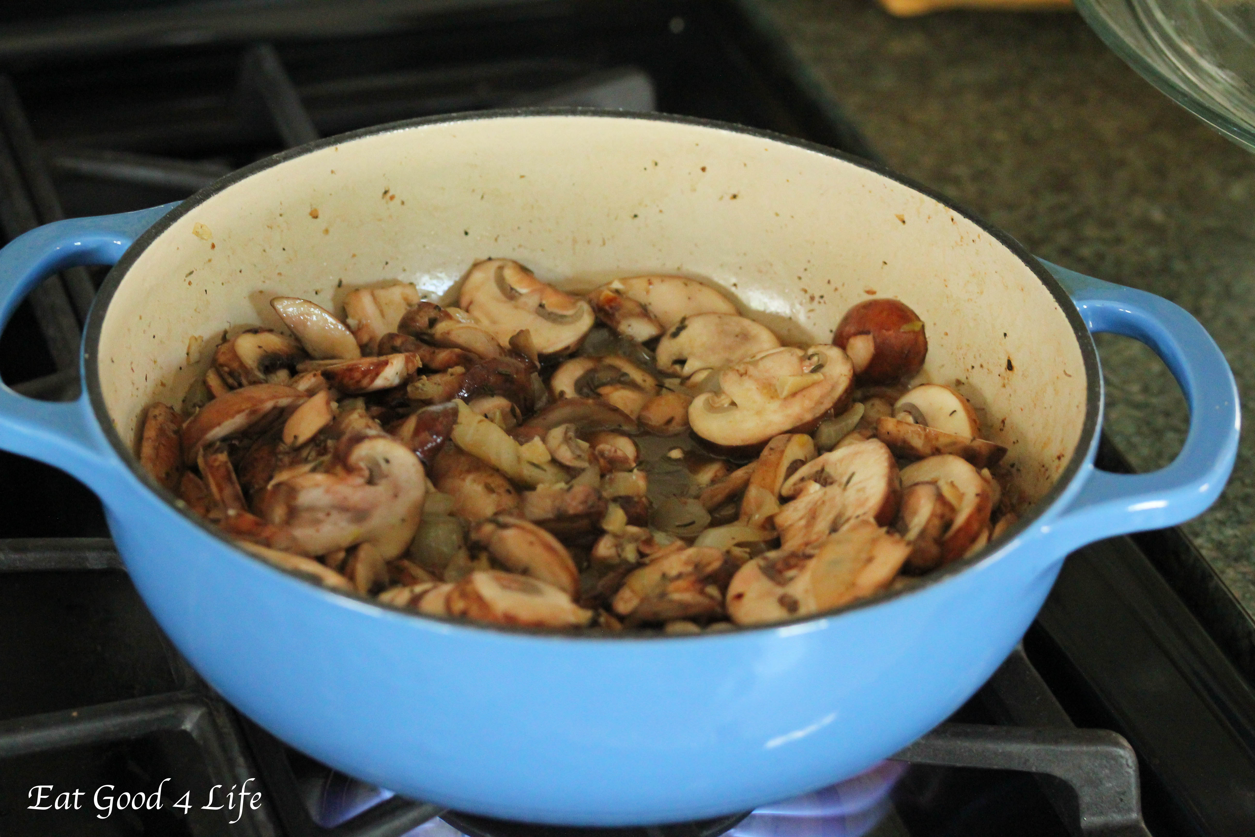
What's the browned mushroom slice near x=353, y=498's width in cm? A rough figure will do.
about 3 centimetres

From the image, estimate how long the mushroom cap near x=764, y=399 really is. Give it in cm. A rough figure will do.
about 5 centimetres

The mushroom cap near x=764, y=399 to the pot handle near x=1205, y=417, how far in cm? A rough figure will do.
about 13 centimetres

